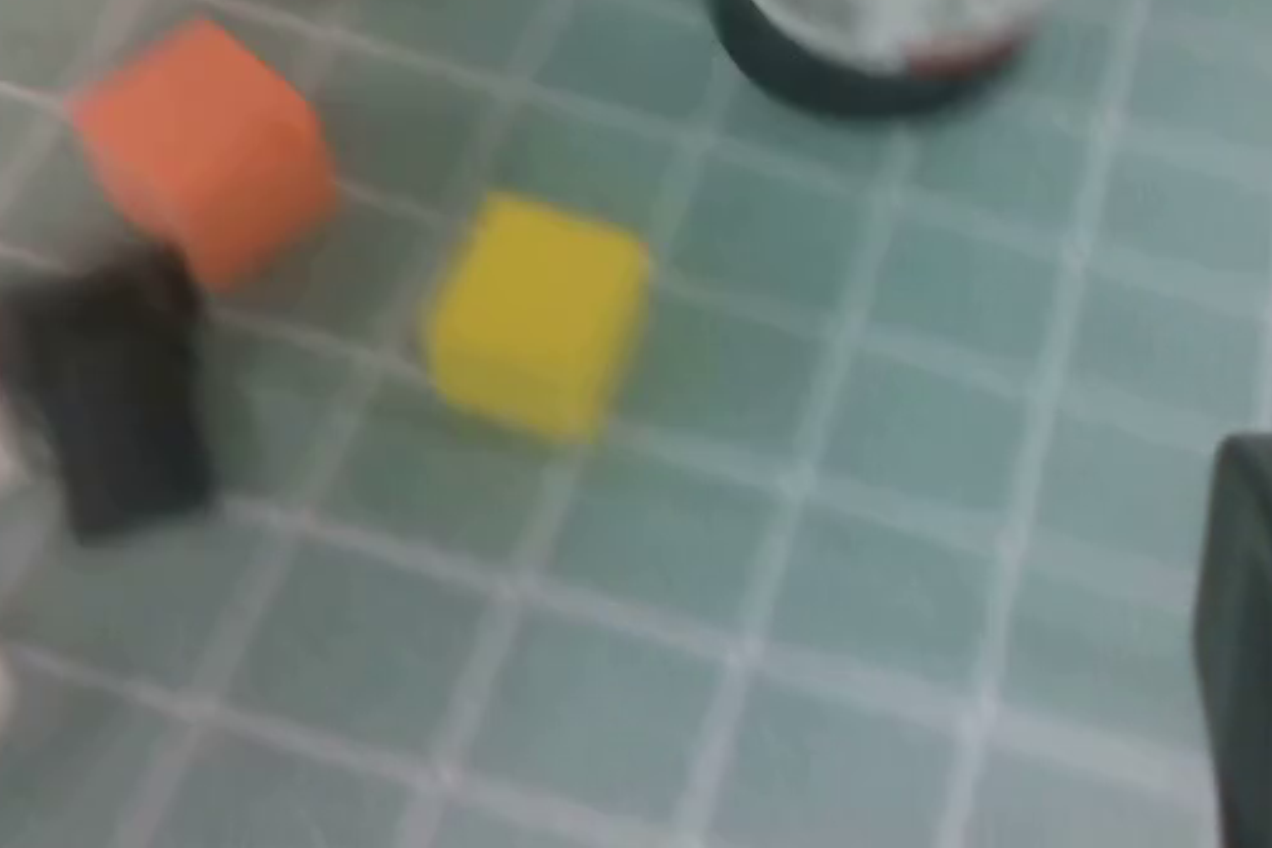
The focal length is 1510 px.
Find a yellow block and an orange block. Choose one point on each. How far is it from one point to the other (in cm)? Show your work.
Yellow block: pixel (543, 349), depth ≈ 34.0 cm
Orange block: pixel (205, 147), depth ≈ 37.2 cm
Gap across the image ≈ 9.8 cm
Depth gap = 37.2 − 34.0 = 3.2 cm
Straight-line distance = √(gap across the image² + depth gap²) = √(9.8² + 3.2²) = 10.3 cm
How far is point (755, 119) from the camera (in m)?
0.455
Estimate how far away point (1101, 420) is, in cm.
39.0
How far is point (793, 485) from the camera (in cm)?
37.0
